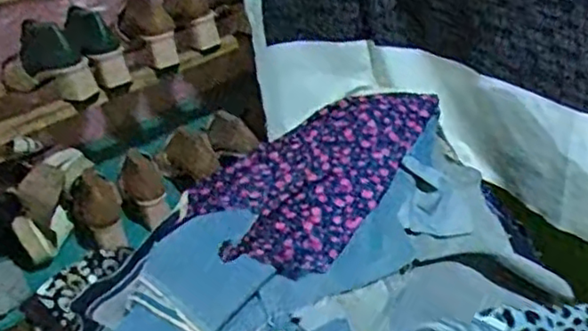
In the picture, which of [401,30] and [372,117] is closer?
[372,117]

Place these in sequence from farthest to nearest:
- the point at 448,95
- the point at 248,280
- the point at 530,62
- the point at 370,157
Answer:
the point at 448,95 → the point at 530,62 → the point at 370,157 → the point at 248,280

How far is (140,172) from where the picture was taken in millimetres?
1353

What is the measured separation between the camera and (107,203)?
4.005 feet

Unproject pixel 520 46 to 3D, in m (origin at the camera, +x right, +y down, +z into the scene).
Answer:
(0.371, -0.194, 1.089)

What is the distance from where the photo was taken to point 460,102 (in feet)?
4.20

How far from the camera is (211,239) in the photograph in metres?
0.93

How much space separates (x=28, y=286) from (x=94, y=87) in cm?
35.6

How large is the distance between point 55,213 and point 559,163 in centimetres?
87.1

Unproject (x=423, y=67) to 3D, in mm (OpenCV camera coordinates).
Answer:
(253, -191, 1296)

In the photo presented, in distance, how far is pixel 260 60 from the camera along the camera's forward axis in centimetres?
130.0

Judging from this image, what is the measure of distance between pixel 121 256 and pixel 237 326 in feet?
1.32

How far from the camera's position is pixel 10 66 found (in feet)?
4.35

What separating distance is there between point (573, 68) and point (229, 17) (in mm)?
668

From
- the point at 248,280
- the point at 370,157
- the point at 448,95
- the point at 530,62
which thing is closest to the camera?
the point at 248,280

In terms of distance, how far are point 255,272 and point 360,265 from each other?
0.14 metres

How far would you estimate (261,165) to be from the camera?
1.05 meters

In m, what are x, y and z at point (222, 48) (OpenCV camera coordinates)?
(-0.143, -0.235, 1.346)

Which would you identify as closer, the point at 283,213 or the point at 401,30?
the point at 283,213

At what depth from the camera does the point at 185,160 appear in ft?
4.60

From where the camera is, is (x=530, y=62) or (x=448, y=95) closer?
(x=530, y=62)

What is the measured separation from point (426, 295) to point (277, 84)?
0.61m

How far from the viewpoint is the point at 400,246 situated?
883 mm
